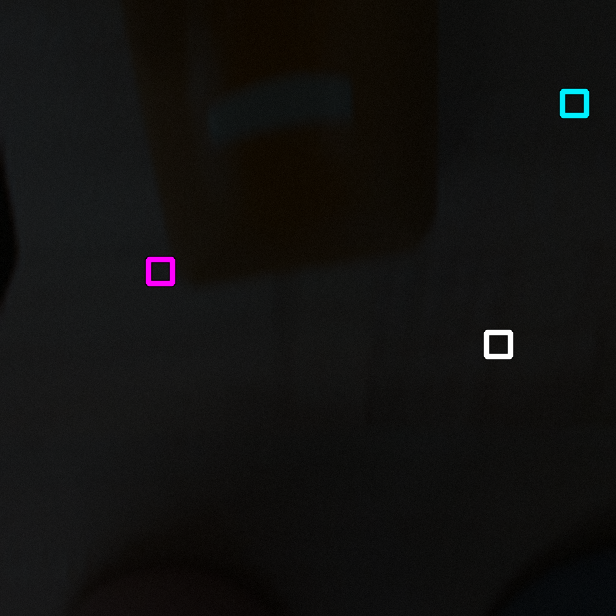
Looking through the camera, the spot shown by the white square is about one hundred twenty-eight millimetres away.
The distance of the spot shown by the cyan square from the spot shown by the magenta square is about eighty-two millimetres.
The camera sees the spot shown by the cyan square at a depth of one hundred ten millimetres.
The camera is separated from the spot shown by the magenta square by one hundred nineteen millimetres.
